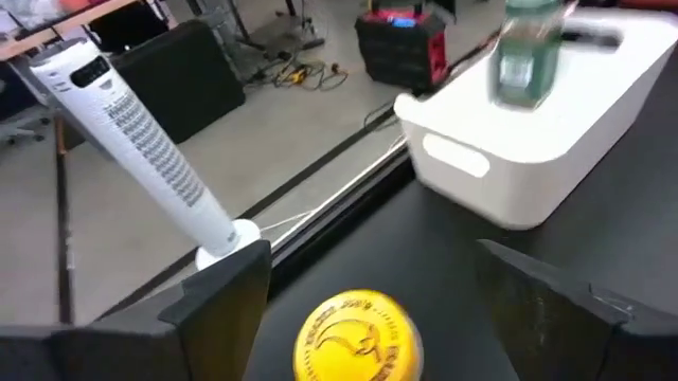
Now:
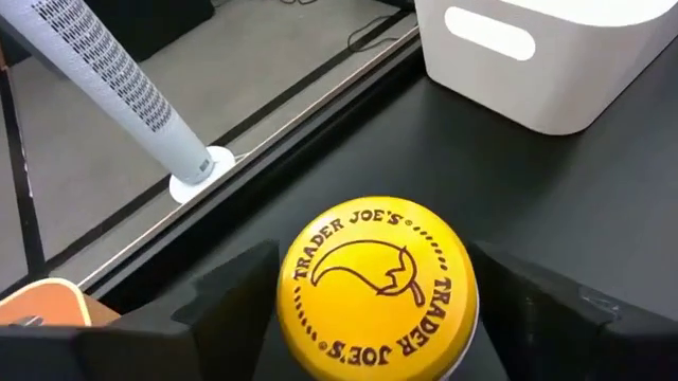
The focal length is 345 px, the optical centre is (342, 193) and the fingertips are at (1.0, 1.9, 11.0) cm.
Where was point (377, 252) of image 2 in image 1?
[356, 327]
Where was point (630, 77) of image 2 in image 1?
[570, 186]
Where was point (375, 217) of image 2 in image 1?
[356, 305]
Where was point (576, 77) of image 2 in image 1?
[519, 191]
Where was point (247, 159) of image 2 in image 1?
[277, 245]
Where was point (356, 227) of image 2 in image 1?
[344, 311]
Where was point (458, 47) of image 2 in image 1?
[435, 163]
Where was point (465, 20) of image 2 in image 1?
[438, 144]
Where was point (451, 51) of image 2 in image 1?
[431, 164]
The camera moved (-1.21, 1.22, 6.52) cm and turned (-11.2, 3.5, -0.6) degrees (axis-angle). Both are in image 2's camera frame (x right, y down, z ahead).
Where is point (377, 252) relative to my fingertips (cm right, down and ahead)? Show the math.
Match in image 1: (356, 327)
Lens distortion: small
With the camera's turn undone = (356, 327) rotated by (11.2, -3.5, 0.6) degrees = (334, 254)
Parallax in x = 334 − 377 = -43 px
Pixels from centre = 334 − 342 = -8 px
Depth = (focal length × move right − pixels from centre × move ahead) / parallax = (345 × (-1.21) − (-8) × 6.52) / (-43) = (-417.45 − (-52.16)) / (-43) = -365.29 / (-43) = 8.5 cm
Right of the camera = (x − centre x) × depth / focal length = (377 − 342) × 8.5 / 345 = 0.9 cm
Down from the camera = (y − centre y) × depth / focal length = (252 − 193) × 8.5 / 345 = 1.5 cm
Offset = (right, down, depth) − fingertips = (0.9, 1.5, 8.5) − (1.0, 1.9, 11.0) = (-0.1, -0.4, -2.5) cm
Between the fingers? maybe
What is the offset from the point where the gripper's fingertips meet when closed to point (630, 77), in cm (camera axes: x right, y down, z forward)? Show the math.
Match in image 1: (570, 186)
Lens distortion: small
With the camera's turn undone = (570, 186) rotated by (11.2, -3.5, 0.6) degrees = (546, 121)
Parallax in x = 546 − 630 = -84 px
Pixels from centre = 546 − 342 = 204 px
Depth = (focal length × move right − pixels from centre × move ahead) / parallax = (345 × (-1.21) − 204 × 6.52) / (-84) = (-417.45 − 1330.08) / (-84) = -1747.53 / (-84) = 20.8 cm
Right of the camera ≈ 17.7 cm
Down from the camera ≈ -7.1 cm
Offset = (right, down, depth) − fingertips = (17.7, -7.1, 20.8) − (1.0, 1.9, 11.0) = (16.7, -9.0, 9.8) cm
Between the fingers? no
